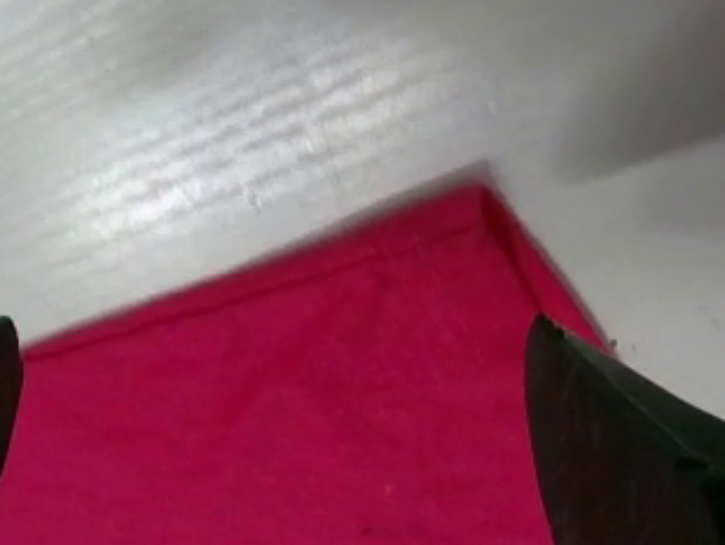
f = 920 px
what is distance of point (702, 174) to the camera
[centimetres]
17 centimetres
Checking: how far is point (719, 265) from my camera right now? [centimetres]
18 centimetres
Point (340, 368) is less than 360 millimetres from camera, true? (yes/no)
Yes
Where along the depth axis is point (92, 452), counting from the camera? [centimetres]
23 centimetres
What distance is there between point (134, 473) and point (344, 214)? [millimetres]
102 millimetres
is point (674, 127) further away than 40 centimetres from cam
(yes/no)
No
